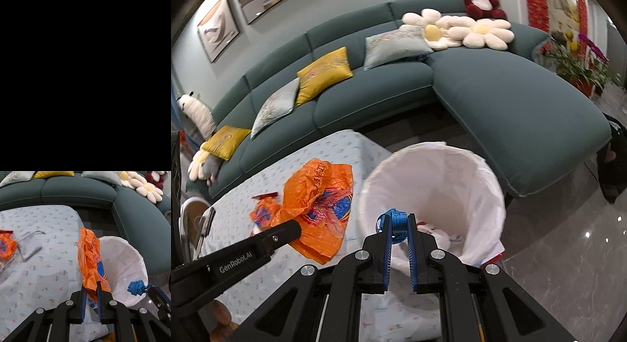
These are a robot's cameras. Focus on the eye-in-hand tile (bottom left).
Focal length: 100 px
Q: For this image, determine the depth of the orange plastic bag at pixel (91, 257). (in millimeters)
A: About 140 mm.
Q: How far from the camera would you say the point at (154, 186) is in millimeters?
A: About 974 mm.
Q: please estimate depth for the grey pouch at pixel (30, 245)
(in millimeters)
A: About 298 mm.
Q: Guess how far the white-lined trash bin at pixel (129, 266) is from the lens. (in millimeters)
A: About 406 mm.
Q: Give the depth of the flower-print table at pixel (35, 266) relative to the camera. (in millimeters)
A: About 276 mm.
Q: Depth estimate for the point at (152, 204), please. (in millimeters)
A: About 884 mm.
